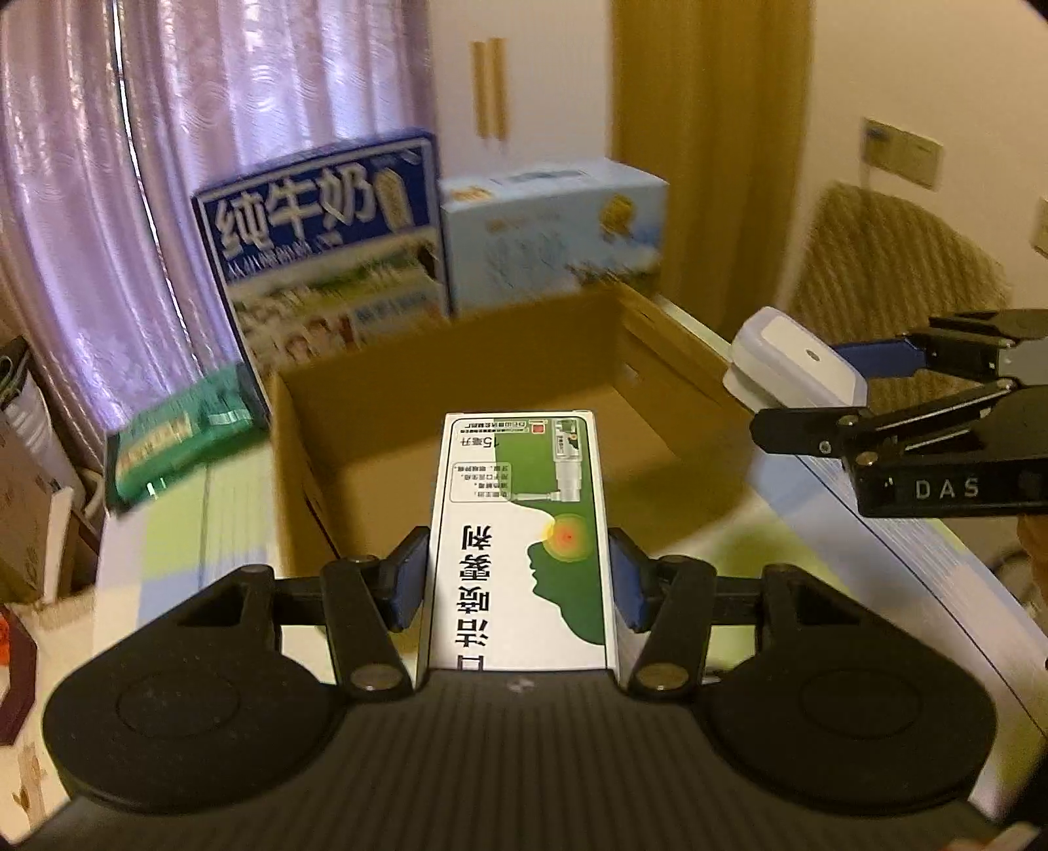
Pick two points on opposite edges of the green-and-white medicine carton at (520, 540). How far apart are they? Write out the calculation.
True size ≈ 5.0 cm
Endpoints: (429, 541), (607, 540)
Size in the image = √((607 - 429)² + (541 - 540)²) = 178 px
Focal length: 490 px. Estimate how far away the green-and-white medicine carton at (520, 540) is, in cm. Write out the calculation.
Depth = focal length · true size / size in the image = 490 · 5.0 / 178 = 13.8 cm
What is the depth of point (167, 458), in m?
0.415
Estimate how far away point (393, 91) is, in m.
1.046
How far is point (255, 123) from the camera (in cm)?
96.4
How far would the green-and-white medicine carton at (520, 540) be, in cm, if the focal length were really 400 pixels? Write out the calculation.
Depth = focal length · true size / size in the image = 400 · 5.0 / 178 = 11.2 cm
